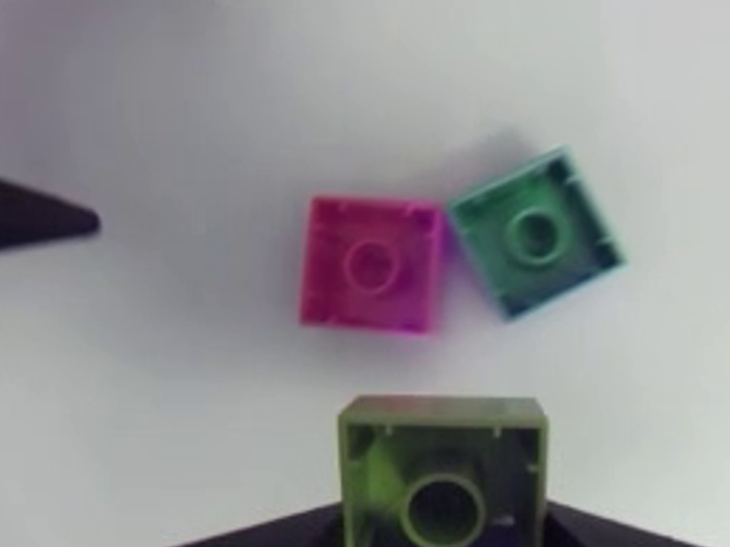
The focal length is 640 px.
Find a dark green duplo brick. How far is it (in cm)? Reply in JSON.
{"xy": [542, 249], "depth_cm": 14.6}
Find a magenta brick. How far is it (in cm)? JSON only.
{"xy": [373, 235], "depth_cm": 15.1}
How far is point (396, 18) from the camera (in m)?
0.17
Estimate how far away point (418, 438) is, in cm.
10.2
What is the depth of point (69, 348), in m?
0.18
